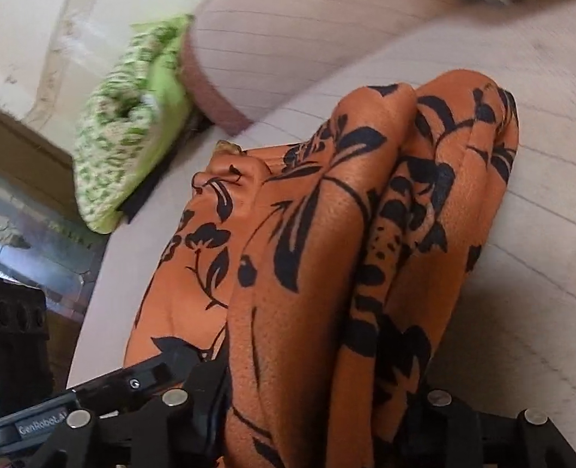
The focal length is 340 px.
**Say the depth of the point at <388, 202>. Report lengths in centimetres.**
Maybe 8.0 cm.

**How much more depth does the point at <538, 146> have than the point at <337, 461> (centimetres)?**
8.8 cm.

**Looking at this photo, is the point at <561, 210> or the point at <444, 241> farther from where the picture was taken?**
The point at <561, 210>, it's more distant.

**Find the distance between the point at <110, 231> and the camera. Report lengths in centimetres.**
That's 81.4 cm.

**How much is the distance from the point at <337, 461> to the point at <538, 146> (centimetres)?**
It's about 19.0 cm.

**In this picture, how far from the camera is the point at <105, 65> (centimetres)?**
80.2 cm, roughly.

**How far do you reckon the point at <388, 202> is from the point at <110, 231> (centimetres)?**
~88.9 cm

